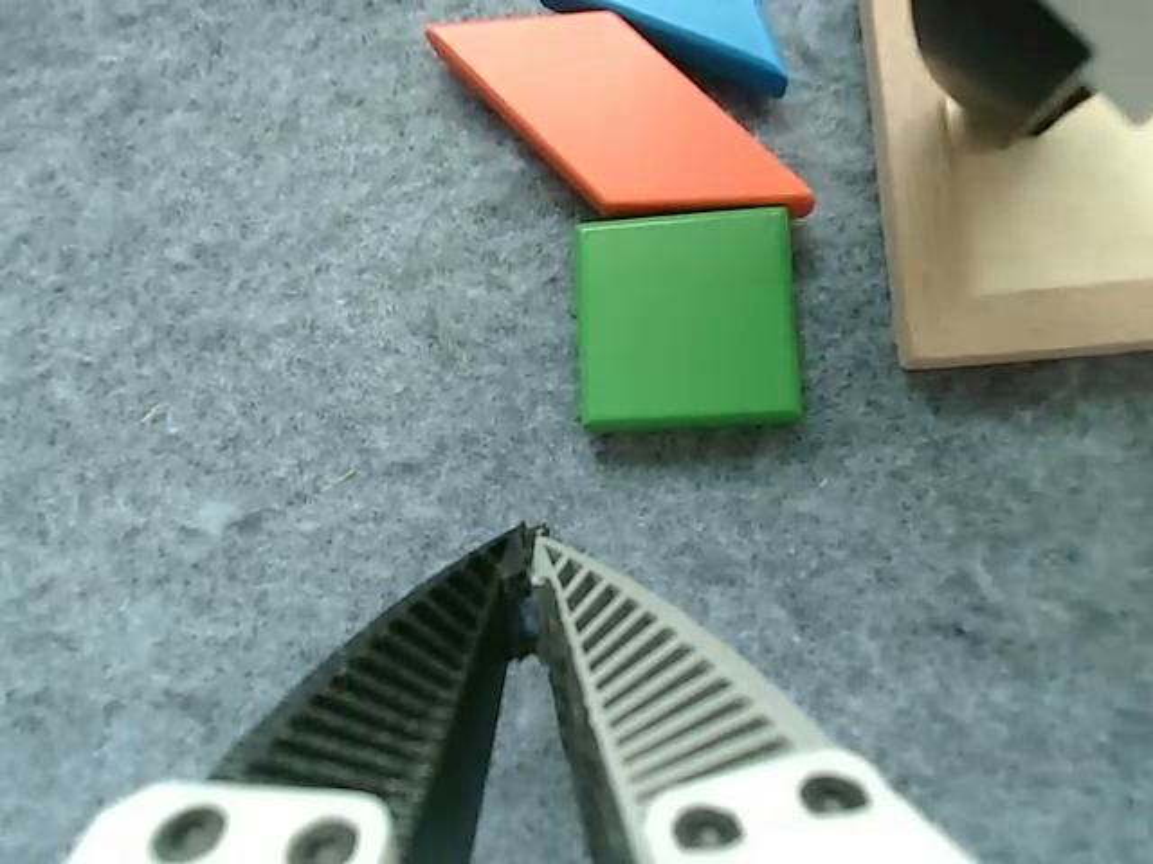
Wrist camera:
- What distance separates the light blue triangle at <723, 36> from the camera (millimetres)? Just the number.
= 135
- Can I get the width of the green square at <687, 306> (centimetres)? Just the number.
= 3.4
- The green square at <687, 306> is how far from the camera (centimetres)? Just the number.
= 13.0
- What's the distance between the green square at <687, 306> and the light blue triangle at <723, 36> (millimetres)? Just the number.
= 46
